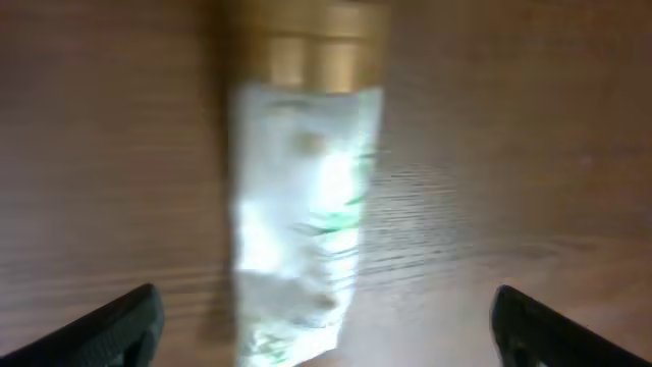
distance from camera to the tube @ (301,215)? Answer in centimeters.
around 18.2 centimeters
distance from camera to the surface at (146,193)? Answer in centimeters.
around 15.3 centimeters
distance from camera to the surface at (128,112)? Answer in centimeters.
around 13.7 centimeters
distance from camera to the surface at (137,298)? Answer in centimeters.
around 8.4 centimeters
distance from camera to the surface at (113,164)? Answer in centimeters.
around 14.4 centimeters
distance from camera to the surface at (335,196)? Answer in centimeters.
around 18.3 centimeters
